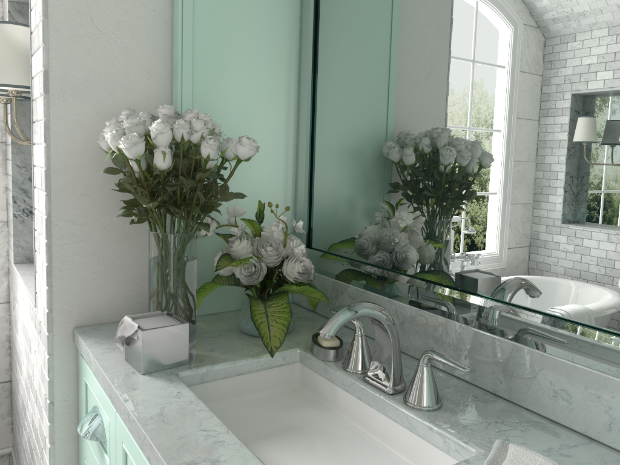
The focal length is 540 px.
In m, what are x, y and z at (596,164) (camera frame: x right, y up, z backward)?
(0.54, 0.09, -1.01)

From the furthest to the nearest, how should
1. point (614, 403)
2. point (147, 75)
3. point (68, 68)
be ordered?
point (147, 75) → point (68, 68) → point (614, 403)

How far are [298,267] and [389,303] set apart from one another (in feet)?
0.89

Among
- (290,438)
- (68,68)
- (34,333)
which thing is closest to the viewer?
(290,438)

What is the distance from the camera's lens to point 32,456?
1.91 metres

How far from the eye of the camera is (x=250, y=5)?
1.71 m

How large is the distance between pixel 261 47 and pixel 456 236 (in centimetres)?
90

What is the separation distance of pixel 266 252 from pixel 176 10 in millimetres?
777

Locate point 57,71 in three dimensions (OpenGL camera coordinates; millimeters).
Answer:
(-694, 379, -1472)

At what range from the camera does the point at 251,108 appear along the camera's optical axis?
1.75 meters

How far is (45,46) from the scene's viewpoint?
4.76ft

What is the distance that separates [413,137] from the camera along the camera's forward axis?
4.60ft

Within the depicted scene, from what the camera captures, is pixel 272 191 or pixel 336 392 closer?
pixel 336 392

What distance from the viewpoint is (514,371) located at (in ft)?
3.78

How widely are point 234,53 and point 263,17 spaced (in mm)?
162

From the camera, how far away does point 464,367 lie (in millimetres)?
1048

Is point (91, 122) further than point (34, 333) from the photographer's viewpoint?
No

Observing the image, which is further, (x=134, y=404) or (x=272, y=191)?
(x=272, y=191)

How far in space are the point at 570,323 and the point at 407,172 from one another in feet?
1.83

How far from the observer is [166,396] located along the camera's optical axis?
1.14m

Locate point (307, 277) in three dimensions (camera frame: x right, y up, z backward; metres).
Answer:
(-0.01, -0.19, -1.50)

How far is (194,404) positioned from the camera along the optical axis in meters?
1.11

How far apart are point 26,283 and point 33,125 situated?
0.65m
